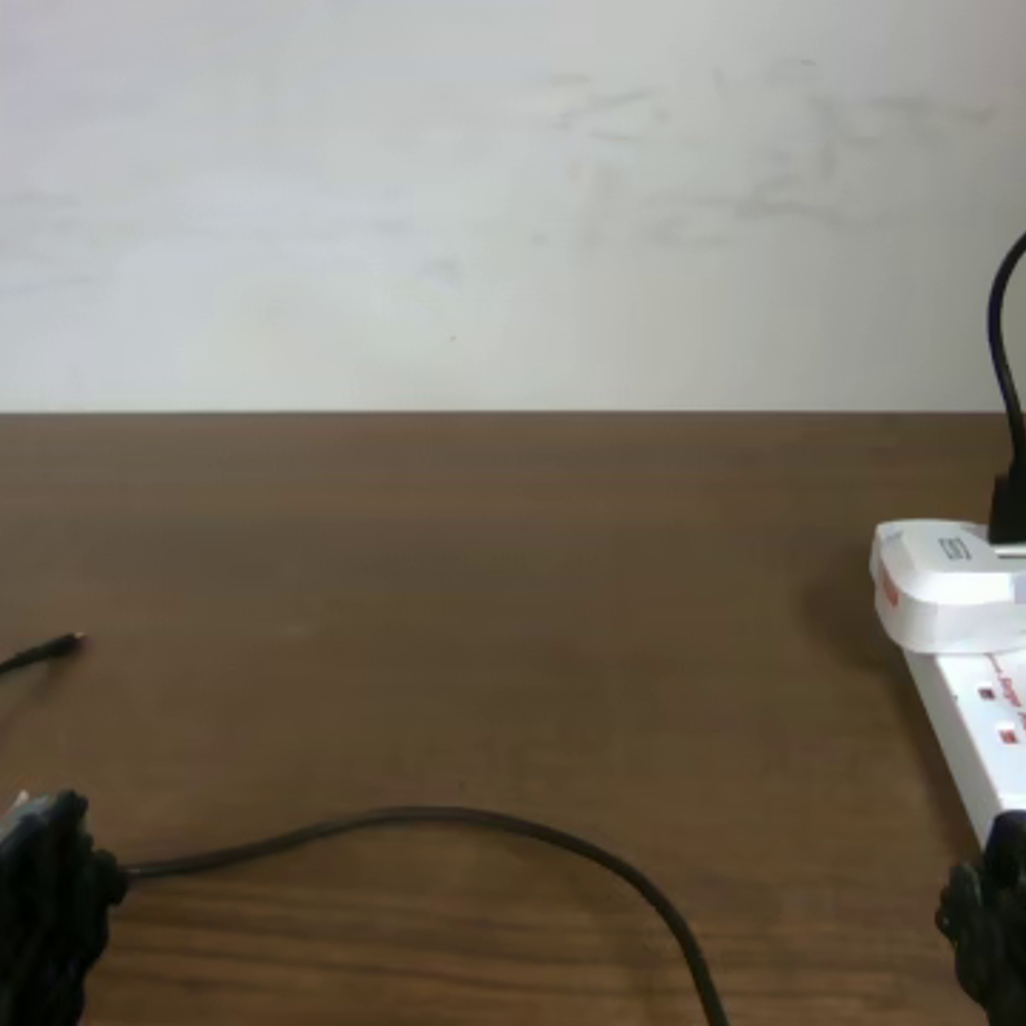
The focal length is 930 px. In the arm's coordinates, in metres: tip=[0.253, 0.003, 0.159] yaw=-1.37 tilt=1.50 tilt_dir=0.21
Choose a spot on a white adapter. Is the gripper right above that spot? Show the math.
White adapter: pixel (976, 579)
Spot straight below the gripper: below the image
Gap right in the image ≈ 0.156 m
Gap up in the image ≈ 0.223 m
Image right, in the arm's axes = (cos(yaw), sin(yaw)) = (cos(-1.37), sin(-1.37)) = (0.199, -0.980)
Image up, in the arm's axes = (-sin(yaw), cos(yaw)) = (0.980, 0.199)
Move = gap right × image right + gap up × image up = 0.156 × (0.199, -0.980) + 0.223 × (0.980, 0.199) = (0.250, -0.109) m
Goal = tip + move = (0.253, 0.003) + (0.250, -0.109) = (0.503, -0.106) m
Distance to move = √(0.250² + (-0.109)²) = 0.273 m
Lined up (within 0.02 m)? 0.273 ≥ 0.02, so no
